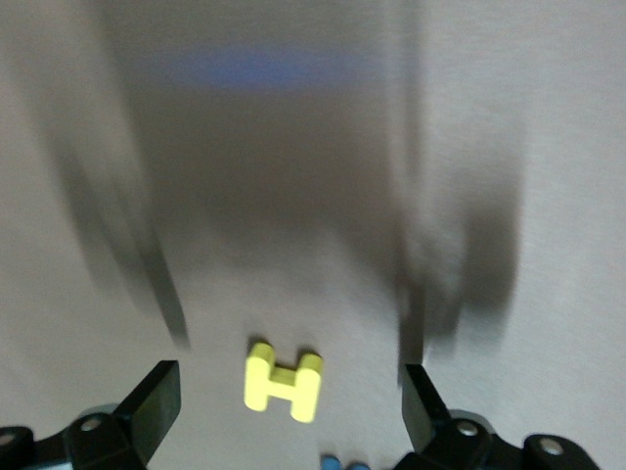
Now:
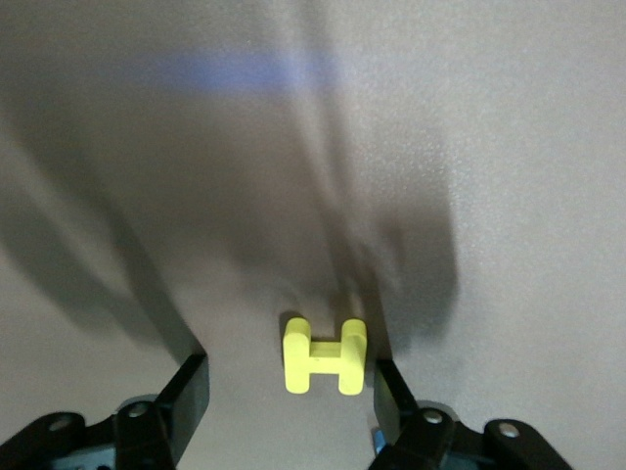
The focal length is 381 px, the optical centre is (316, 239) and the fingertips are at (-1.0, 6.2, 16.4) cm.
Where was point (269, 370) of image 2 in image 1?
[234, 384]
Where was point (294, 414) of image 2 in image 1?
[252, 428]
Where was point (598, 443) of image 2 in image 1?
out of view
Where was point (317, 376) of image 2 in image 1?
[273, 399]
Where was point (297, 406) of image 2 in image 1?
[254, 422]
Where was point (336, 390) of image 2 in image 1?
[289, 414]
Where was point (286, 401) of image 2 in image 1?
[245, 416]
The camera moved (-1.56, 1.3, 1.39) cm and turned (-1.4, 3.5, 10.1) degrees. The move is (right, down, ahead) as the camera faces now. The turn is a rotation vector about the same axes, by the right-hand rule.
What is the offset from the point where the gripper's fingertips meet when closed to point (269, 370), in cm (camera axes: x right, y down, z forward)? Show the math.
In image 1: (234, 384)
Lens distortion: small
Without the rotation = (234, 384) rotated by (1.4, -3.5, -10.1) degrees = (236, 389)
Shift in x = 236 - 269 = -33 px
Pixels from centre = 236 - 316 = -80 px
Depth = (focal length · move right - pixels from centre · move ahead) / shift = (381 · (-1.56) - (-80) · 1.39) / (-33) = (-594.36 - (-111.2)) / (-33) = -483.16 / (-33) = 14.6 cm
Right of the camera = (x - centre x) · depth / focal length = (269 - 316) · 14.6 / 381 = -1.8 cm
Down from the camera = (y - centre y) · depth / focal length = (370 - 239) · 14.6 / 381 = 5.0 cm
Offset = (right, down, depth) - fingertips = (-1.8, 5.0, 14.6) - (-1.0, 6.2, 16.4) = (-0.8, -1.2, -1.8) cm
Is that point where the fingertips would close? maybe
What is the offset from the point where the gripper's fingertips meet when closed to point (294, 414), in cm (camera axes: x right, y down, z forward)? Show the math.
In image 1: (252, 428)
Lens distortion: small
Without the rotation = (252, 428) rotated by (1.4, -3.5, -10.1) degrees = (262, 429)
Shift in x = 262 - 294 = -32 px
Pixels from centre = 262 - 316 = -54 px
Depth = (focal length · move right - pixels from centre · move ahead) / shift = (381 · (-1.56) - (-54) · 1.39) / (-32) = (-594.36 - (-75.06)) / (-32) = -519.3 / (-32) = 16.2 cm
Right of the camera = (x - centre x) · depth / focal length = (294 - 316) · 16.2 / 381 = -0.9 cm
Down from the camera = (y - centre y) · depth / focal length = (414 - 239) · 16.2 / 381 = 7.4 cm
Offset = (right, down, depth) - fingertips = (-0.9, 7.4, 16.2) - (-1.0, 6.2, 16.4) = (0.1, 1.2, -0.2) cm
Is that point where the fingertips would close? maybe
